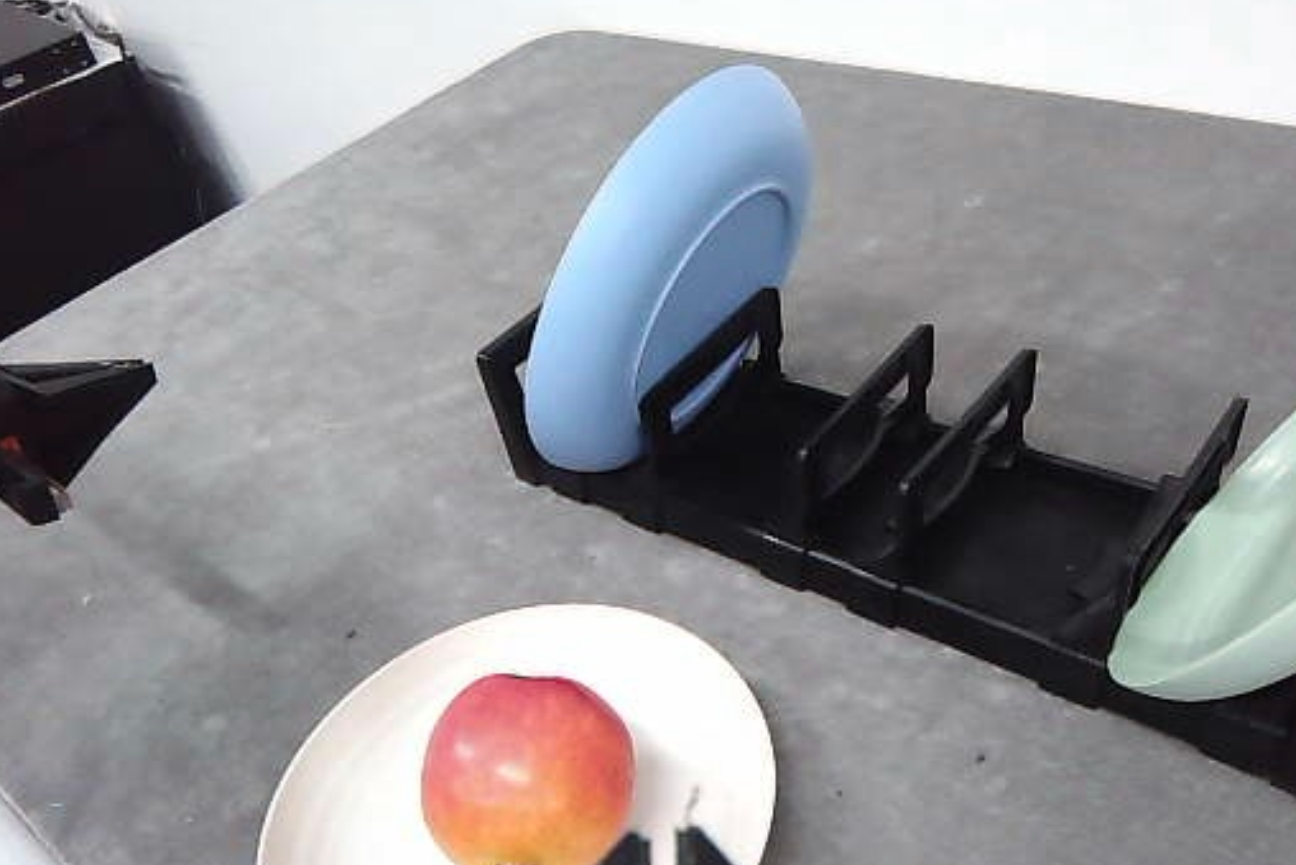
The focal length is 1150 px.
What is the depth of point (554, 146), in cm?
91.5
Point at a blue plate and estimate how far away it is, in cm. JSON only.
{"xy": [692, 225], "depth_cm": 46.8}
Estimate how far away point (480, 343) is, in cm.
73.0
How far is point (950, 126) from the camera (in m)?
0.819
